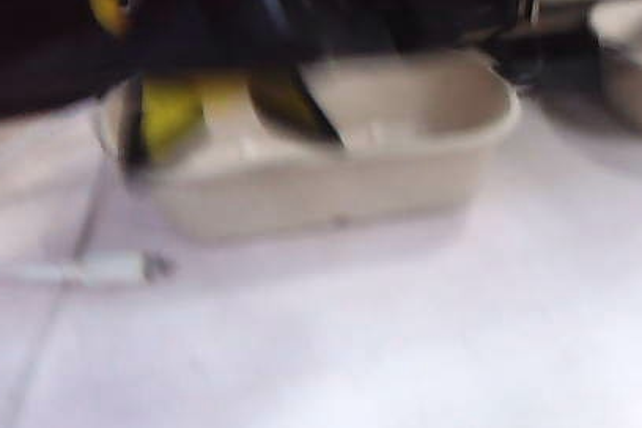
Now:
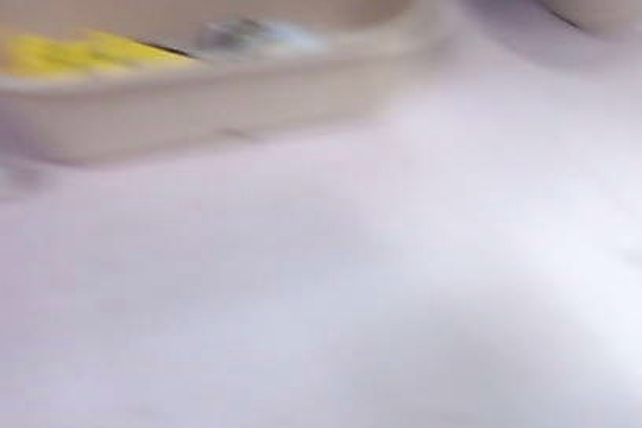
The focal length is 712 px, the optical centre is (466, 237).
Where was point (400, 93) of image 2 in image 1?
[486, 192]
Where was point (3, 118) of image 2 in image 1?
[135, 197]
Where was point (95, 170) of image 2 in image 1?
[211, 249]
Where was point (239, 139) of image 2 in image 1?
[339, 227]
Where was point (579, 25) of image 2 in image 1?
out of view
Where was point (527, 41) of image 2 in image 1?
[606, 149]
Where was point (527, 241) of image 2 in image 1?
[604, 341]
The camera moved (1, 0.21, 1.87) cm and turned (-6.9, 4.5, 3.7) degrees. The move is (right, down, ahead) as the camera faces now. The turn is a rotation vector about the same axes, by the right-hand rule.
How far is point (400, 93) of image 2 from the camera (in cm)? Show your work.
Same point in image 1: (486, 192)
Lens distortion: small
With the camera's turn undone = (486, 192) rotated by (6.9, -4.5, -3.7) degrees = (424, 105)
Parallax in x = 424 - 400 = 24 px
Pixels from centre = 424 - 466 = -42 px
Depth = (focal length * move right - pixels from centre * move ahead) / parallax = (712 * 1 - (-42) * 1.87) / 24 = (712 - (-78.54)) / 24 = 790.54 / 24 = 32.9 cm
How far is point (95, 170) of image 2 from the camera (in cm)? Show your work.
Same point in image 1: (211, 249)
Lens distortion: small
With the camera's turn undone = (211, 249) rotated by (6.9, -4.5, -3.7) degrees = (143, 181)
Parallax in x = 143 - 95 = 48 px
Pixels from centre = 143 - 466 = -323 px
Depth = (focal length * move right - pixels from centre * move ahead) / parallax = (712 * 1 - (-323) * 1.87) / 48 = (712 - (-604.01)) / 48 = 1316.01 / 48 = 27.4 cm
